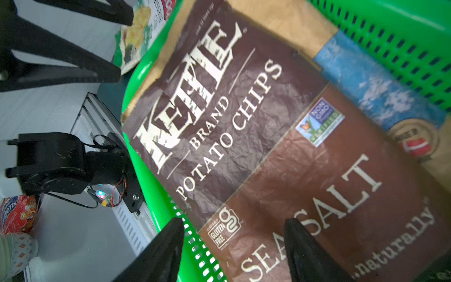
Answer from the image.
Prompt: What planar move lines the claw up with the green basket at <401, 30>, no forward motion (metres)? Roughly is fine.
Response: 0.12 meters to the right; 0.10 meters up

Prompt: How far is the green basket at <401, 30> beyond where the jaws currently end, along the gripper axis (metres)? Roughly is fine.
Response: about 0.07 meters

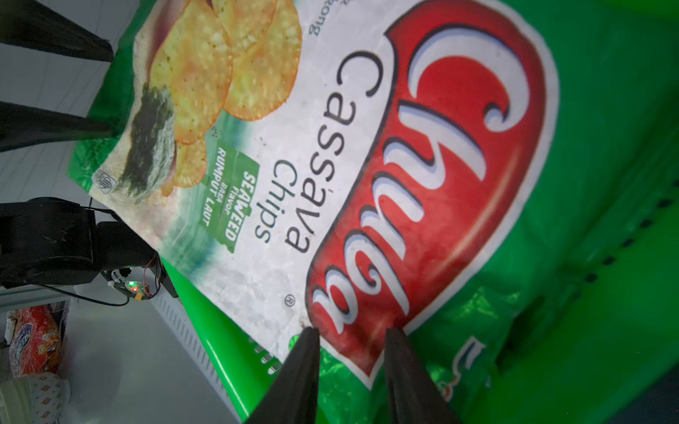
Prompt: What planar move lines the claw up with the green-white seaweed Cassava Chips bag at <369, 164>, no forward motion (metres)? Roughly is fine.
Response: 0.01 meters to the right; 0.06 meters up

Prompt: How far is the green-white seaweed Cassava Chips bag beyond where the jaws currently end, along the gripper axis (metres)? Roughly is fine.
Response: about 0.03 meters

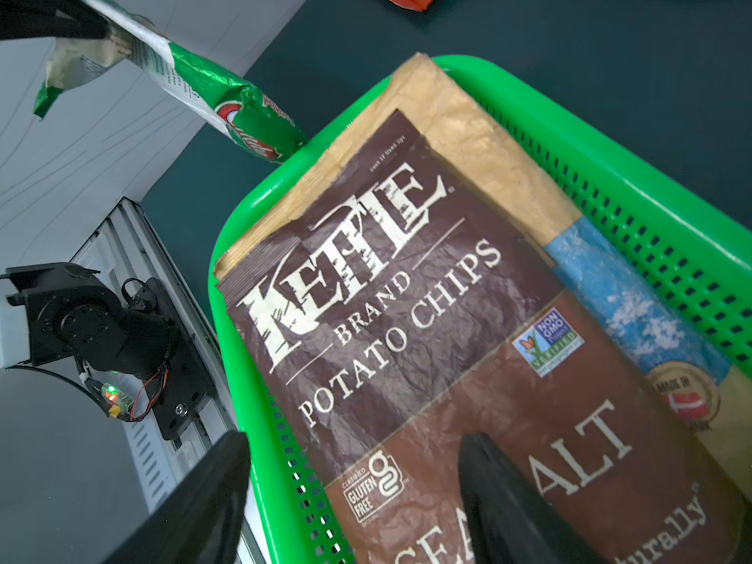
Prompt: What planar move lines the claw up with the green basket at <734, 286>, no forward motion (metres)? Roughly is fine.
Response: 0.17 meters to the right; 0.01 meters up

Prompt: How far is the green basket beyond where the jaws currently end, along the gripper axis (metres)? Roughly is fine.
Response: about 0.07 meters

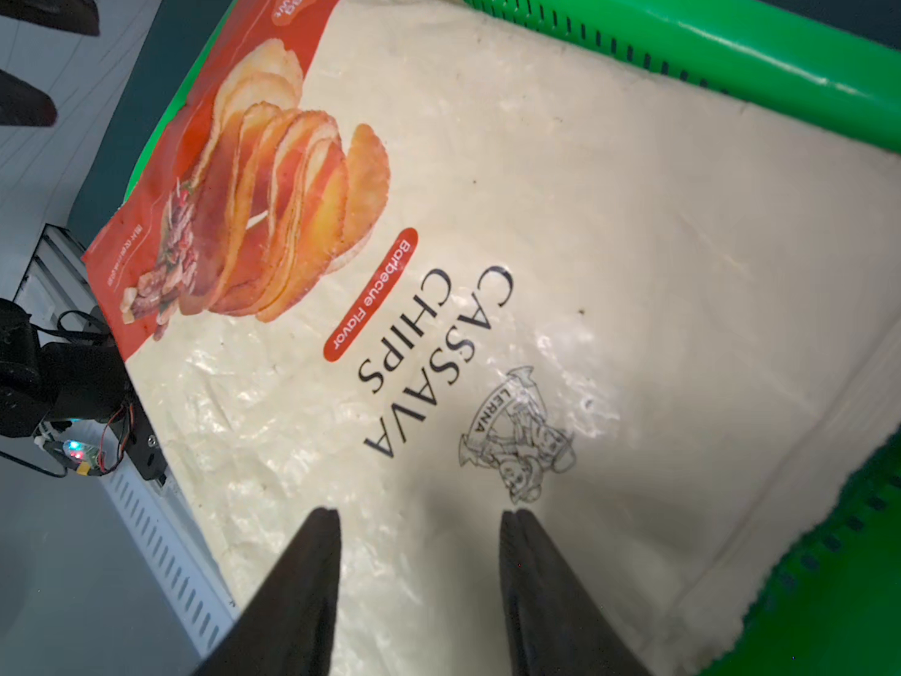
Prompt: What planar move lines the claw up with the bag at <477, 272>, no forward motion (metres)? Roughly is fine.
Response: 0.02 meters to the right; 0.04 meters up

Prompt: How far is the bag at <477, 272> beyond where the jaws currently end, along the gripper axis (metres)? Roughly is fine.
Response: about 0.05 meters

